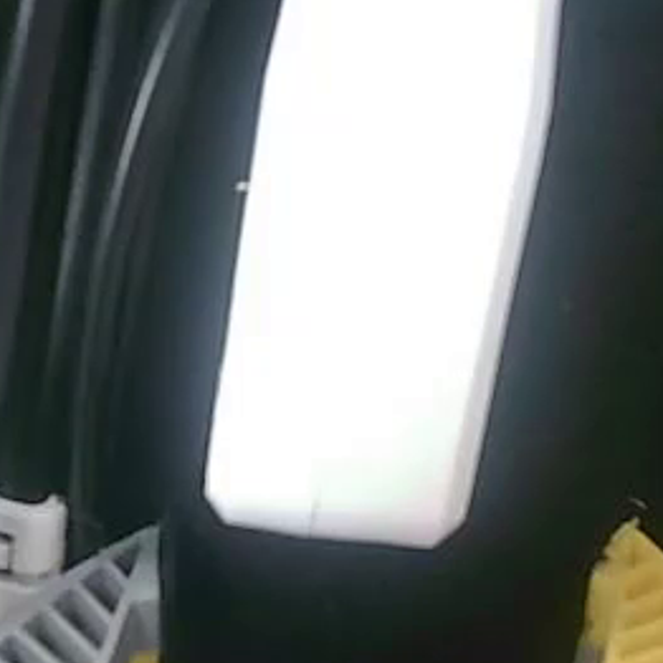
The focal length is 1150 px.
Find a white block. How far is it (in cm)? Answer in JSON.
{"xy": [375, 218], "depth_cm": 8.2}
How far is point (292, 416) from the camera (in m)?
0.085
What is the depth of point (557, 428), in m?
0.119
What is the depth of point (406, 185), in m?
0.082
